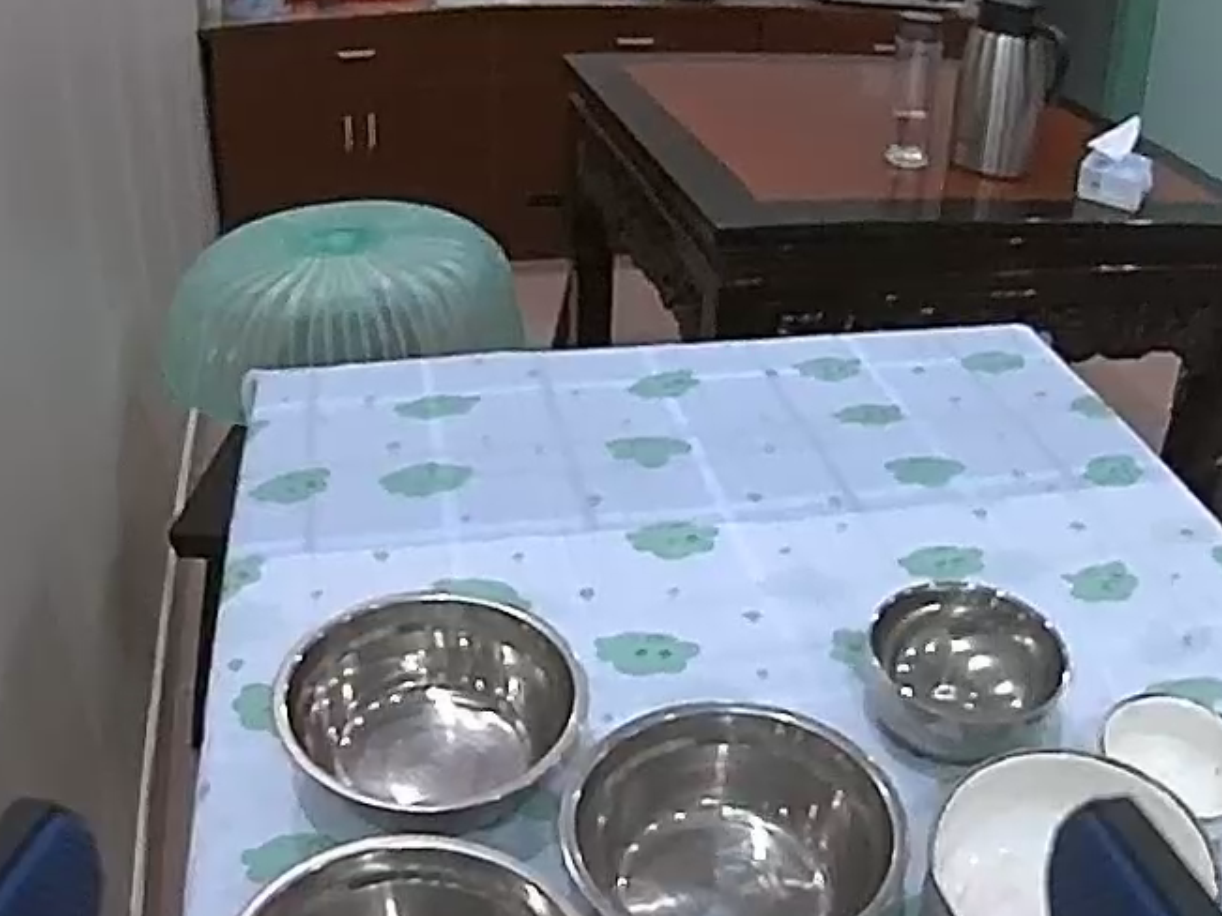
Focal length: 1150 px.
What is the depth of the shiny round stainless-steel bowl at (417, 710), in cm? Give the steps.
Actual size ~ 17.7 cm
Edges: (273, 711), (582, 711)
Size in pixels = 582 - 273 = 309 px
Distance = focal length * actual size / size in pixels = 1150 * 17.7 / 309 = 65.9 cm
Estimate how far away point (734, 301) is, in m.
1.376
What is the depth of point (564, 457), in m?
0.950
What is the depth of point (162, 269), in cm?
208.2
